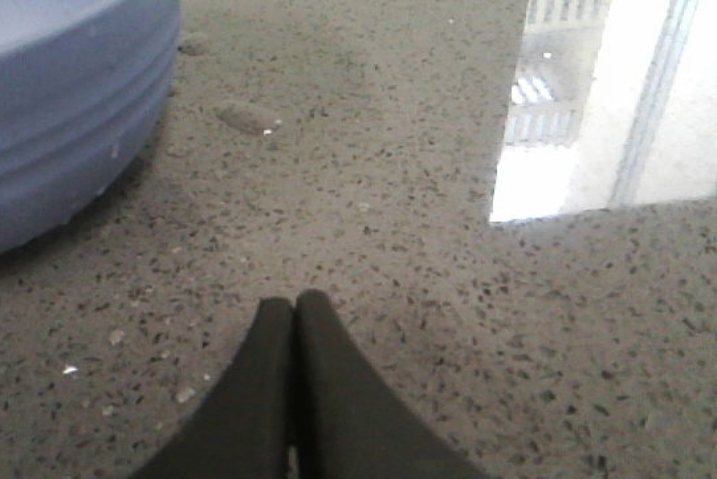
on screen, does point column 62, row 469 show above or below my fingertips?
below

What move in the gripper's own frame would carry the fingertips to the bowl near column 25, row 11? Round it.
left by 0.10m, up by 0.04m, forward by 0.14m

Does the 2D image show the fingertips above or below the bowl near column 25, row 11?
below

